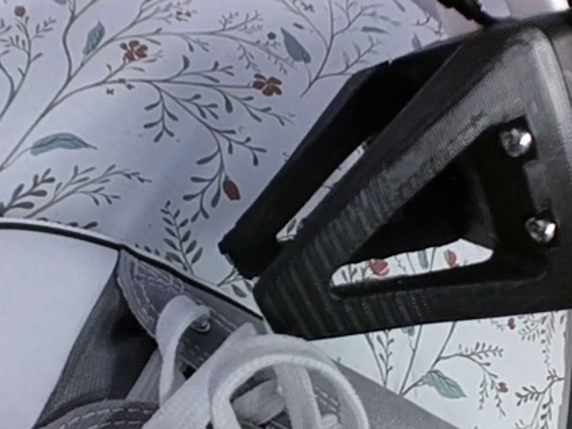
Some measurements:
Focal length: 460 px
How much farther from the viewer is the point at x=7, y=121 than the point at x=432, y=295, in inches? Answer in JSON.
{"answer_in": 2.9}
Estimate how far from the lens the point at x=169, y=179 is. (in inches) Answer in JSON.
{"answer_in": 7.6}
The point at x=103, y=417 is how far from the camera, in inches? Answer in JSON.
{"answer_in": 3.7}
Based on this photo, what's the distance between the point at x=432, y=295 and the point at x=169, y=179, in inches? Answer in JSON.
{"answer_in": 5.1}
Depth to the point at x=541, y=75, please. (in inches) Answer in JSON.
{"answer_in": 3.1}
What's the 3D distance the point at x=103, y=417 to the point at x=3, y=26, in inches? Answer in JSON.
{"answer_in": 7.9}
Determine the additional camera distance of the point at x=3, y=26 over the point at x=371, y=169. (in inches) Answer in JSON.
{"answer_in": 4.1}
